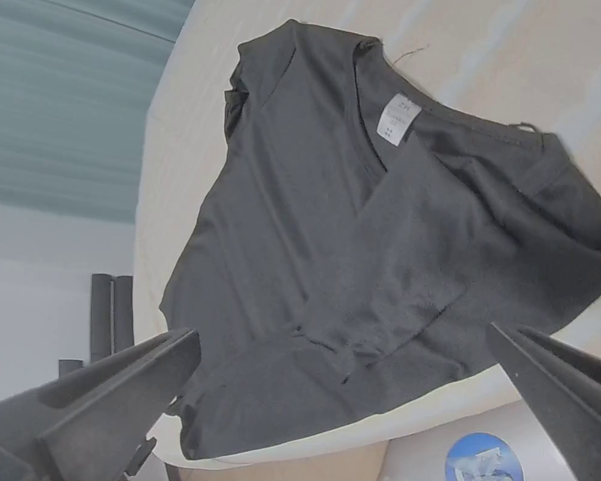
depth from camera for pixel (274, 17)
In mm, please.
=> 381 millimetres.
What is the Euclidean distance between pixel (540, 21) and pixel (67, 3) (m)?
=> They're about 1.951 metres apart.
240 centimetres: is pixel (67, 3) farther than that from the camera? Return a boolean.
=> False
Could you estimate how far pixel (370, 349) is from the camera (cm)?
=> About 18.6 centimetres from the camera.
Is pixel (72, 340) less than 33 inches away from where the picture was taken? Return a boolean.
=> False
